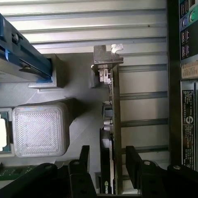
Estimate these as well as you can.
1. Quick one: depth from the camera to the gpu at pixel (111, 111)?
15.0 cm
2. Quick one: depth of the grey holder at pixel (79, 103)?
22.7 cm
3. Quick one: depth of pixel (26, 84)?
22.2 cm
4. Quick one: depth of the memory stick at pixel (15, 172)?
20.9 cm
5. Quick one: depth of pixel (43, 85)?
18.8 cm
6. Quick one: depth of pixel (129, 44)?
23.2 cm
